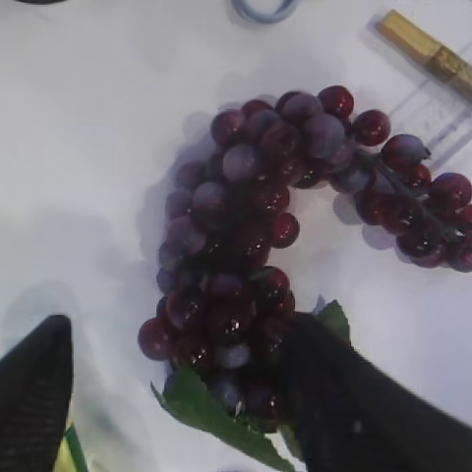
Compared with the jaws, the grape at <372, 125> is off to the right.
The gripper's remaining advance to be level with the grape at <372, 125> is 14 cm.
